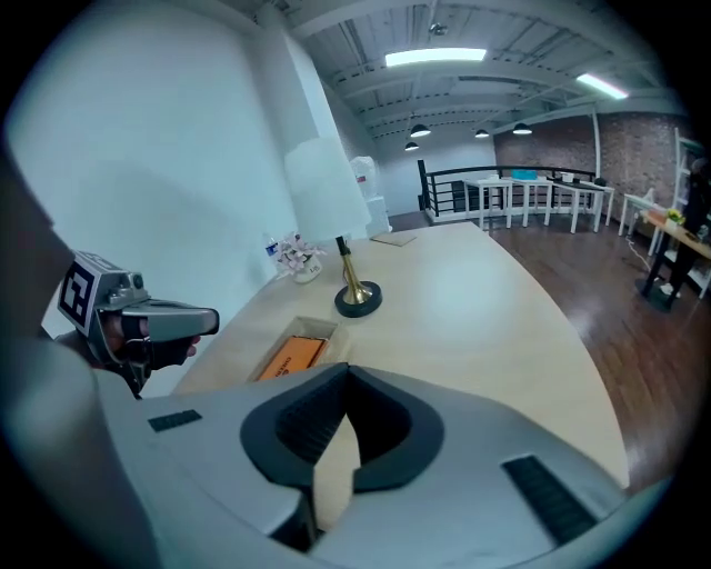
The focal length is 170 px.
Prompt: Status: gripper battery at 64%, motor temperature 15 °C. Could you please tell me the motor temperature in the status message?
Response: 15 °C

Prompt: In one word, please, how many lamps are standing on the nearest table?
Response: One

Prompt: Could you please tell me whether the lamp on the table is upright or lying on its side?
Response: Upright

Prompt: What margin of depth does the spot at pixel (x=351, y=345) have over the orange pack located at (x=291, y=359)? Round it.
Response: 0.09m

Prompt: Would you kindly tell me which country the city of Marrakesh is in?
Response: Marrakesh is in Morocco.

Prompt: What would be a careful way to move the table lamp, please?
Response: Grip its stem, keeping it upright

